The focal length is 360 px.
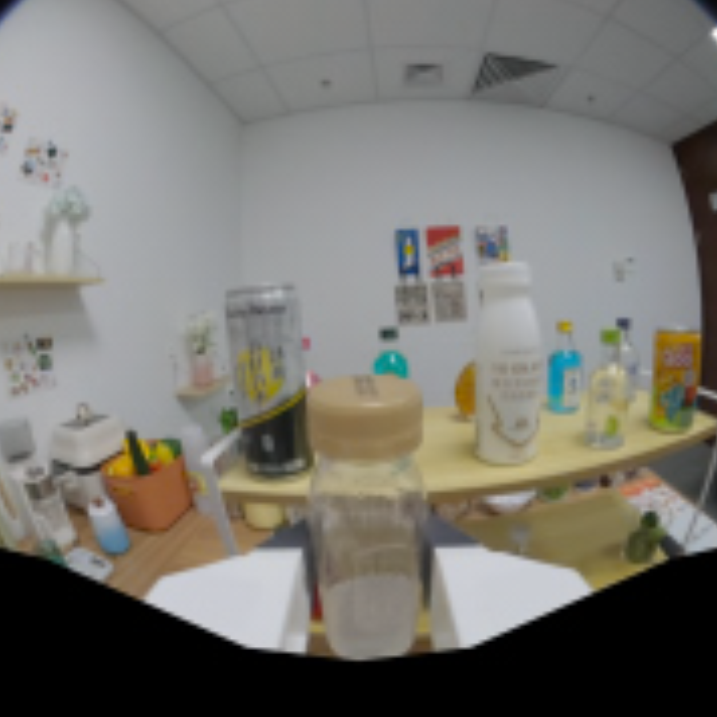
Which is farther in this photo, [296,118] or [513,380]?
[296,118]

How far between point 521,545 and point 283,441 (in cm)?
22.5

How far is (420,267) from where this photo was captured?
2004 mm

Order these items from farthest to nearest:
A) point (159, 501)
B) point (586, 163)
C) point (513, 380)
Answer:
point (586, 163), point (159, 501), point (513, 380)

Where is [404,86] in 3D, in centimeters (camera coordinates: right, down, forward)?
(29.0, -168.6, 168.7)

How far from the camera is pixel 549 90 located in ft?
4.929

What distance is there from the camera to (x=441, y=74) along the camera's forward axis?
1529 millimetres

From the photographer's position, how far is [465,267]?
1.978m

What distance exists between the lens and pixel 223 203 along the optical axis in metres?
1.808

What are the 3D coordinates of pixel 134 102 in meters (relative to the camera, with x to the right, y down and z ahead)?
(-0.901, -1.013, 0.882)

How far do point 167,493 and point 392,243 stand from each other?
177.7cm

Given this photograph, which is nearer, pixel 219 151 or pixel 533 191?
pixel 219 151

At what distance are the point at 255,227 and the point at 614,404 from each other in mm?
2214

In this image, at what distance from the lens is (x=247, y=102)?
1716mm

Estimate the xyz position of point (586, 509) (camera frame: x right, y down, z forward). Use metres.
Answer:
(0.322, 0.219, 0.388)

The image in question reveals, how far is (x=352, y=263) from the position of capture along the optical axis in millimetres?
2039

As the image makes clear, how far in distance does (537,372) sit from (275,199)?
2.169 m

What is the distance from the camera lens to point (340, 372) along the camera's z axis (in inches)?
84.22

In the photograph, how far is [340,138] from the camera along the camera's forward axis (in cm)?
193.7

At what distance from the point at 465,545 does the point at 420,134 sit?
234.7 cm

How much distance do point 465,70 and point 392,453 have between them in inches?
90.01

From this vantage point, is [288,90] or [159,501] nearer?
[159,501]

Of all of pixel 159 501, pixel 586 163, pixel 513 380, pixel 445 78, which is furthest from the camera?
pixel 586 163
